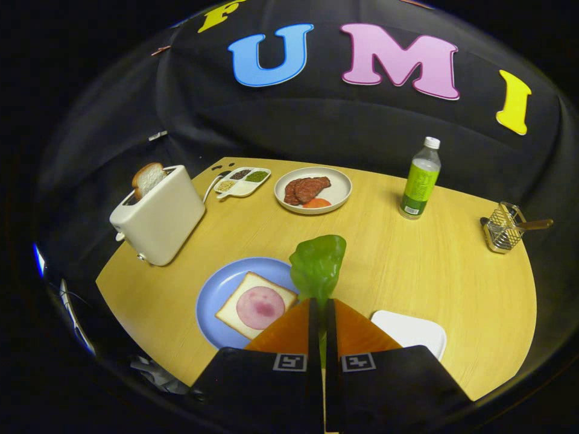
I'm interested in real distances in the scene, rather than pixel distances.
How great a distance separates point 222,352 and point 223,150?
945 millimetres

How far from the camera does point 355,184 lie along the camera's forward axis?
54.1 centimetres

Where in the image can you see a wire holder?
(503,227)

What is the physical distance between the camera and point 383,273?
0.307 m

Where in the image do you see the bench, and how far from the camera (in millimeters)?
(415, 265), 304 millimeters

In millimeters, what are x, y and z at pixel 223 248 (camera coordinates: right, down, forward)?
(-148, 76, 415)

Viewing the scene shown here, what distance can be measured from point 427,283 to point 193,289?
1.453ft

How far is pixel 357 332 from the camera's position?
0.282ft

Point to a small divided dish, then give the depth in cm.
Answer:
[240, 181], 60.7 cm

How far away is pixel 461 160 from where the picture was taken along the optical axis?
0.449 metres

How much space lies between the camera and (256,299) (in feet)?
0.904

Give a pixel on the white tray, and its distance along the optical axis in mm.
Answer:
(413,331), 202 mm

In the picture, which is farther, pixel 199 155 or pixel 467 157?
pixel 199 155

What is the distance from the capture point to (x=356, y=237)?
0.386 metres

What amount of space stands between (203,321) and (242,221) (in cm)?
28.5

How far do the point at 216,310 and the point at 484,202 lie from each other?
0.805 m

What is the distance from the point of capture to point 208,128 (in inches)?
30.93

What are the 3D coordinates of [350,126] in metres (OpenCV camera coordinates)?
(0.184, -0.341, 0.556)

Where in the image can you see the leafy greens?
(317, 265)

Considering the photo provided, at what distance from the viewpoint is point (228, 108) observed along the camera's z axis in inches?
26.37

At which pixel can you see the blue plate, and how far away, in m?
[217, 289], 0.312 m

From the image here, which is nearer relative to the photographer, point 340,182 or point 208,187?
point 340,182

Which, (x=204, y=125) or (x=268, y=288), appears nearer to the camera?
(x=268, y=288)
